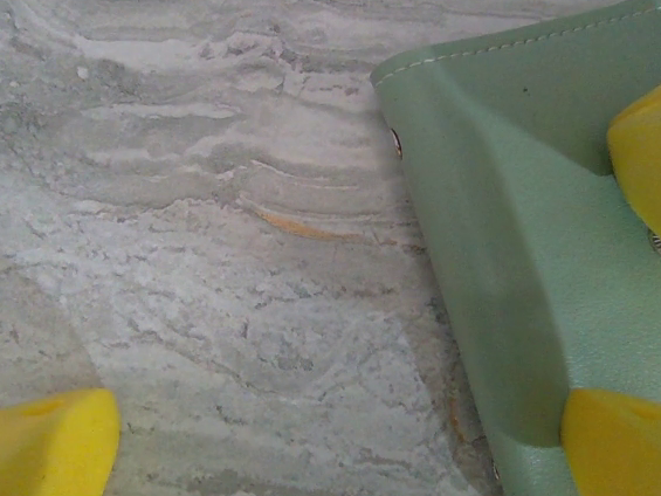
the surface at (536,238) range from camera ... 3.5 in.
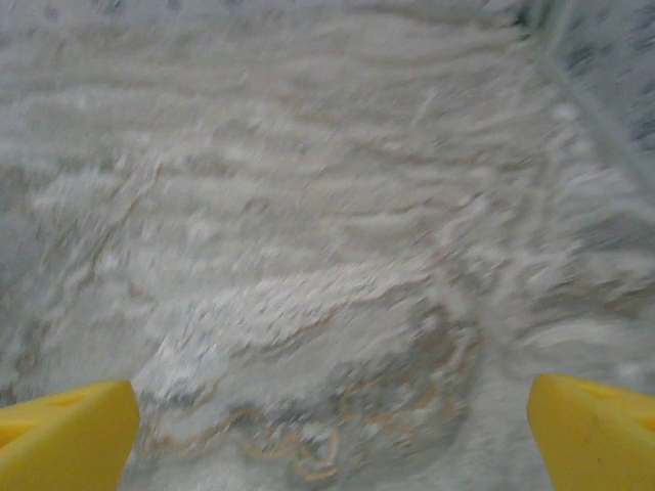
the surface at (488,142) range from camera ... 10.6 in.
